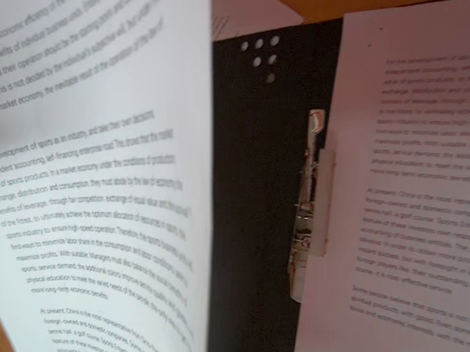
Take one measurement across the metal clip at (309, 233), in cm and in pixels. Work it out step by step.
Physical span ≈ 13.4 cm
Opposite edges: (301, 301), (325, 113)
Span in pixels = √((325 - 301)² + (301 - 113)²) = 190 px
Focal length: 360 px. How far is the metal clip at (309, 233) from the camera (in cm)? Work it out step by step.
Depth = focal length · physical span / span in pixels = 360 · 13.4 / 190 = 25.4 cm
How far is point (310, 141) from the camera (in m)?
0.27
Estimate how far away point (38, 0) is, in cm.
13.4
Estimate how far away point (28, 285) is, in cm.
19.2
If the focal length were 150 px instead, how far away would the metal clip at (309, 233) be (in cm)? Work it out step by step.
Depth = focal length · physical span / span in pixels = 150 · 13.4 / 190 = 10.6 cm
